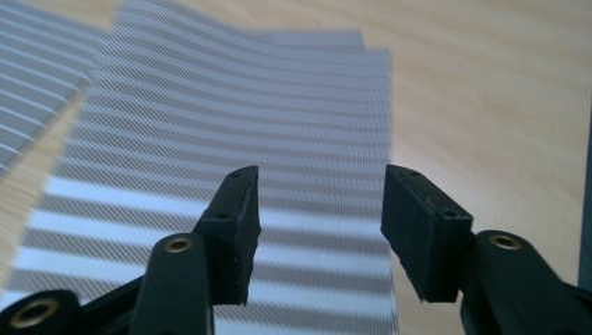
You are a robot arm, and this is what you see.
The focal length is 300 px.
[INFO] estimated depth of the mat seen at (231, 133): 23.5 cm
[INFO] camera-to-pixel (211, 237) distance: 7.3 cm
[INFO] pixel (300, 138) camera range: 23.5 cm
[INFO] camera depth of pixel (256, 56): 26.8 cm
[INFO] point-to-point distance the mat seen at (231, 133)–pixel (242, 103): 2.9 cm
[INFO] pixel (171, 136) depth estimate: 23.4 cm
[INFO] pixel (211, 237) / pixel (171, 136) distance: 18.3 cm
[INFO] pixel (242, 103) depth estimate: 24.7 cm
